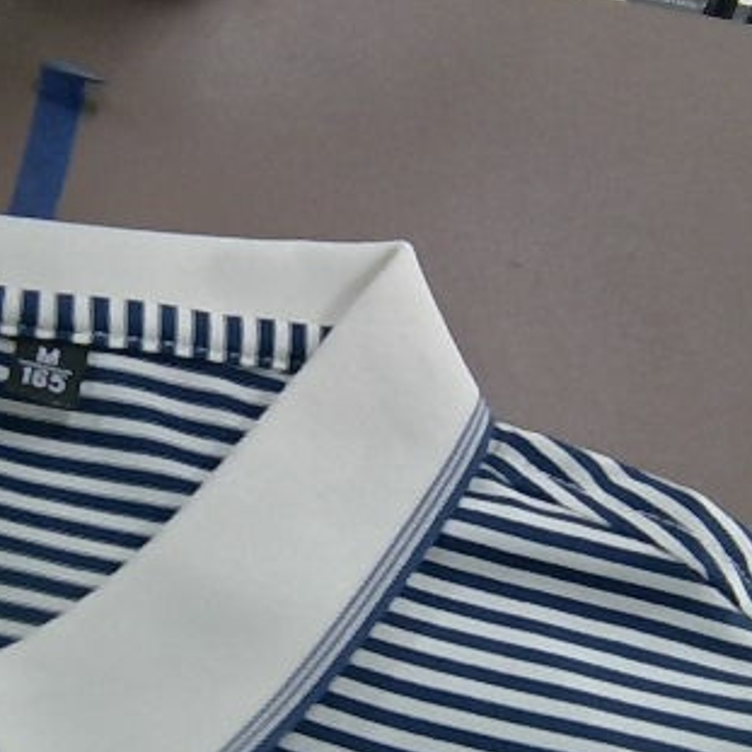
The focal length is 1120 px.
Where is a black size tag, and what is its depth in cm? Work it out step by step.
Location: (47, 373)
Opposite edges: (12, 364), (81, 379)
Size in pixels = √((81 − 12)² + (379 − 364)²) = 71 px
Actual size ≈ 1.3 cm
Distance from the camera = focal length × actual size / size in pixels = 1120 × 1.3 / 71 = 20.5 cm
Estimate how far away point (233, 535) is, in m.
0.210
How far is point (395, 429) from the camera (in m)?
0.220
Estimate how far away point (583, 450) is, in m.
0.227
